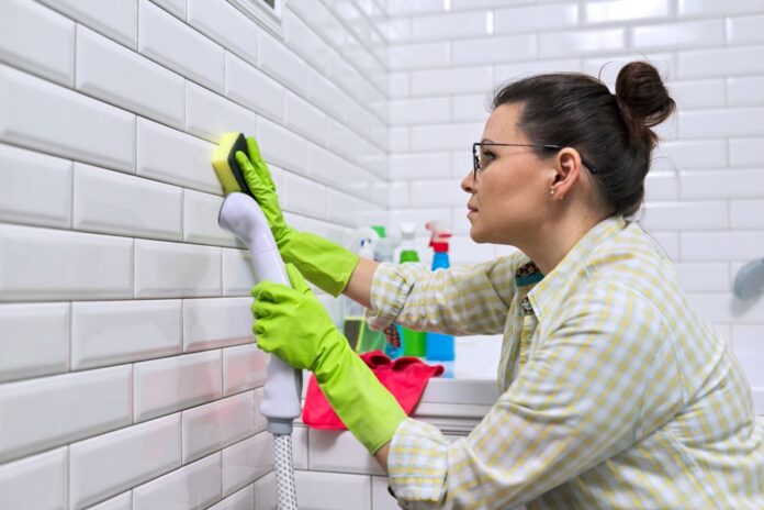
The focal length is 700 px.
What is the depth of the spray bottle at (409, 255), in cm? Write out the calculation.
Edges: (404, 222), (414, 356)
Physical span ≈ 32.6 cm
Span in the image = sqrt((414 - 404)^2 + (356 - 222)^2) = 134 px
Distance from the camera = focal length * physical span / span in the image = 700 * 32.6 / 134 = 170.3 cm
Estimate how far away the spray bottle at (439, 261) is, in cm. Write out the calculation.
Edges: (445, 227), (444, 375)
Physical span ≈ 36.4 cm
Span in the image = sqrt((445 - 444)^2 + (375 - 227)^2) = 148 px
Distance from the camera = focal length * physical span / span in the image = 700 * 36.4 / 148 = 172.2 cm
